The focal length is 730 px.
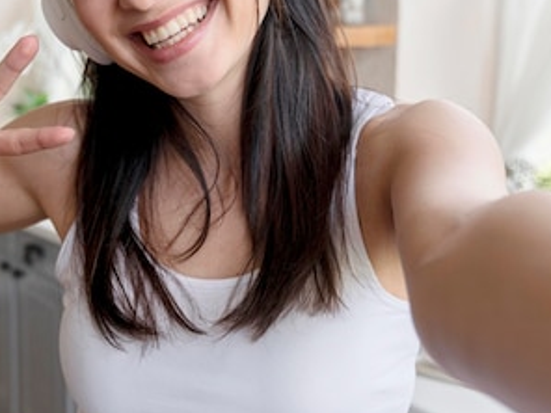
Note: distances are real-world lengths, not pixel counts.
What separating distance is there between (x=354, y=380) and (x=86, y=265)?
12.1 inches

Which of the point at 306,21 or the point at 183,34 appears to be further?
the point at 306,21

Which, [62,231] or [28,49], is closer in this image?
[28,49]

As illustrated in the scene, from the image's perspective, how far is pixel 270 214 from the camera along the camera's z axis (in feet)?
2.44

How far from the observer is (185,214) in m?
0.80

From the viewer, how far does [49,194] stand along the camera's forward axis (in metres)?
0.90

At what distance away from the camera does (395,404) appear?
0.76m

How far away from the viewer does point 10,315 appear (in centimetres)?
242

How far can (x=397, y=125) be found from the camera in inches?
25.9

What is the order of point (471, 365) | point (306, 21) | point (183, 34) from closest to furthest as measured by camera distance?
point (471, 365)
point (183, 34)
point (306, 21)

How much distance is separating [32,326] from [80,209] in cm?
160

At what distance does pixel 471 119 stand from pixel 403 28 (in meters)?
1.00

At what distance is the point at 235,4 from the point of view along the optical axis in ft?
2.20

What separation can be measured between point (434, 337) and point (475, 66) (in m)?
1.46

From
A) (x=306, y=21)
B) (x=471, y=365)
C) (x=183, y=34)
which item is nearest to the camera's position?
(x=471, y=365)

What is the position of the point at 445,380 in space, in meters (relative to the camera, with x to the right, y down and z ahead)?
(0.28, 0.29, 1.24)

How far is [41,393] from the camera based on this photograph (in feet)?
7.52

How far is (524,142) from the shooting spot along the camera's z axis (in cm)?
159

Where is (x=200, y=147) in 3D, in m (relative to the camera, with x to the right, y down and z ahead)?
(-0.09, -0.07, 0.83)

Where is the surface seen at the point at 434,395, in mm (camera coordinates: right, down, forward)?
(251, 295, 1176)

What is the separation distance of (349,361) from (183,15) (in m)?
0.36

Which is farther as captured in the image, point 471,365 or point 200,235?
point 200,235

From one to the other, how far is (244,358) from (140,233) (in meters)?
0.19
